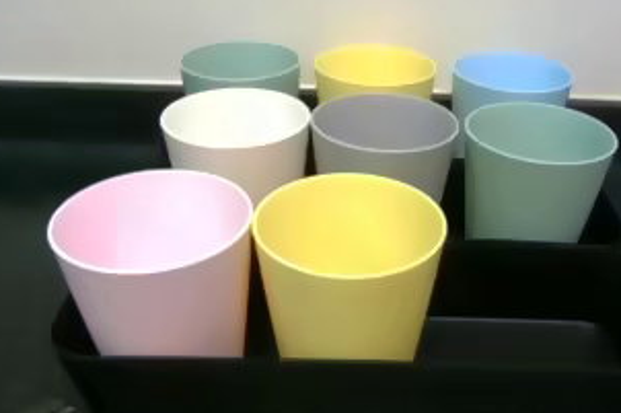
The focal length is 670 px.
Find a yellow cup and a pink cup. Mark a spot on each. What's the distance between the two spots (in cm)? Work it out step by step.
Yellow cup: pixel (350, 229), depth ≈ 29.3 cm
Pink cup: pixel (149, 229), depth ≈ 28.9 cm
Offset across the image ≈ 8.7 cm
Depth offset = 29.3 - 28.9 = 0.4 cm
Total distance = √(offset across the image² + depth offset²) = √(8.7² + 0.4²) = 8.7 cm
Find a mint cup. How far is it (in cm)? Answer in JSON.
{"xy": [529, 136], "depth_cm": 36.4}
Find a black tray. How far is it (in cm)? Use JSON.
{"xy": [552, 350], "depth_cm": 32.3}
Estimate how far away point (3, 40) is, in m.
0.461
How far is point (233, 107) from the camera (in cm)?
36.6
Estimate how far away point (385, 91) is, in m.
0.383
